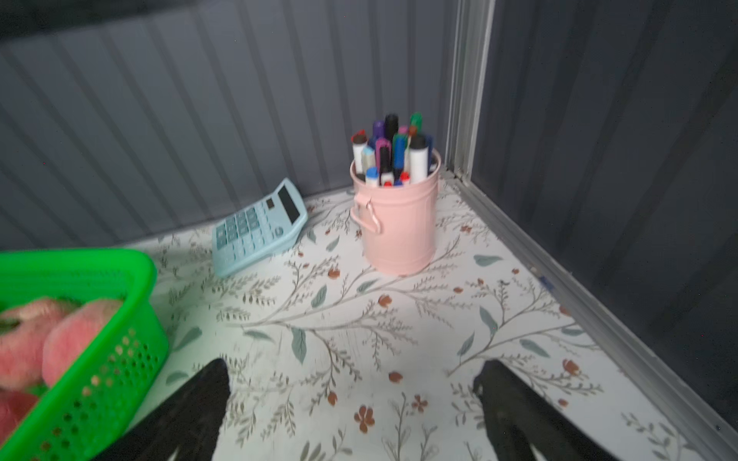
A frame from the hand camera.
Input: Before approaching the basket @ (83,413), how far must I move horizontally and vertically to be lined up in centimeters?
Output: 20.0 centimetres to the left and 10.9 centimetres down in the gripper frame.
Input: Would the gripper still be short of the pink peach @ (70,338) after advancing 20 centimetres in the direction it points?
Output: nope
Input: How far in front of the end effector tip, along its axis, is the basket @ (83,413) in centimeters?
Output: About 4.6 centimetres, forward only.
Input: Where does the pink peach @ (70,338) sit, left or right, with respect to the gripper?
Output: The pink peach @ (70,338)? left.
